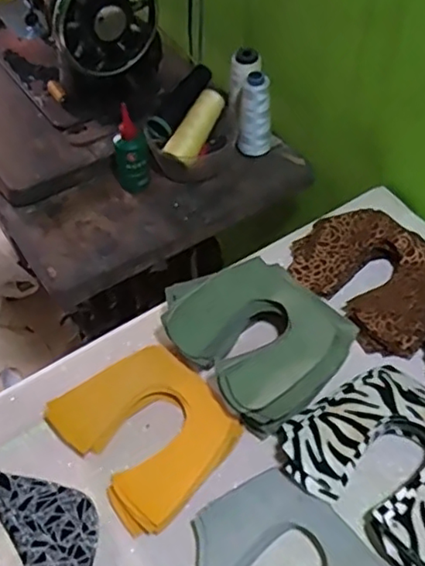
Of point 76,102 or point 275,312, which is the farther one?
point 76,102

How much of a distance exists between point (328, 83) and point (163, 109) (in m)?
0.218

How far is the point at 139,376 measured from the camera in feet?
1.965

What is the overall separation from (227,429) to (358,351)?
0.175m

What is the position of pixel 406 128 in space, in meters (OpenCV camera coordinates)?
(0.224, -0.179, 0.718)

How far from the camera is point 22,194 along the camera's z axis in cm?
79.3

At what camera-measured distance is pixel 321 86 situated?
0.820 m

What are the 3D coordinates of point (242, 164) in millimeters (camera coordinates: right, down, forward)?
(41, -163, 846)

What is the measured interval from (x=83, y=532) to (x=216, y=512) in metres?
0.116

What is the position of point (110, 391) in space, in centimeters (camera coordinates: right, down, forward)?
(-10.0, 10.6, 59.7)

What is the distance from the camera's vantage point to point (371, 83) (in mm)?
745

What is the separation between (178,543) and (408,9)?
0.566 metres

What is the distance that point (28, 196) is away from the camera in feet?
2.624

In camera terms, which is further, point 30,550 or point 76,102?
point 76,102

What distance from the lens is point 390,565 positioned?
0.496m

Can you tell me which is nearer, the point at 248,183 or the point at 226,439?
the point at 226,439

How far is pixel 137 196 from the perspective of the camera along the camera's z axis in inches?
32.03

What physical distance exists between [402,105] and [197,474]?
468mm

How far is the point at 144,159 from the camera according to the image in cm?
78.2

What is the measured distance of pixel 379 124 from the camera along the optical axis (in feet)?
2.478

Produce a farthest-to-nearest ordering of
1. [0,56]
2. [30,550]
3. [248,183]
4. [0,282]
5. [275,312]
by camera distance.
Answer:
[0,282], [0,56], [248,183], [275,312], [30,550]

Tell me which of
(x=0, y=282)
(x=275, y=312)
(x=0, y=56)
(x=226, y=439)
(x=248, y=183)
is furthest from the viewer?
(x=0, y=282)

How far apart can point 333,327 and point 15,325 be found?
1.160 meters
